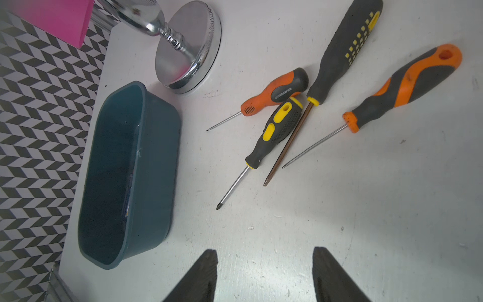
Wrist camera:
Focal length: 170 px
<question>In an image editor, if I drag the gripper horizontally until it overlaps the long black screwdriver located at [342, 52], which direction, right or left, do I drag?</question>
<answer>Right.</answer>
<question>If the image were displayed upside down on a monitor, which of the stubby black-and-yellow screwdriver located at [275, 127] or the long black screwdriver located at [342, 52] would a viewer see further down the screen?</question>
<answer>The long black screwdriver.</answer>
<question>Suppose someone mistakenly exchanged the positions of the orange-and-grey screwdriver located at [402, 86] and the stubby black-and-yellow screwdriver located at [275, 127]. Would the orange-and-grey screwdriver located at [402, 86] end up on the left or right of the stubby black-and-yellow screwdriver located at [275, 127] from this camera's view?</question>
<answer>Left.</answer>
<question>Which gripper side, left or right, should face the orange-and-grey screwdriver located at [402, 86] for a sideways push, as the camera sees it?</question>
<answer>Right.</answer>
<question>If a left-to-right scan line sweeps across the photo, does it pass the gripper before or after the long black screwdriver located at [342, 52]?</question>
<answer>Before.</answer>
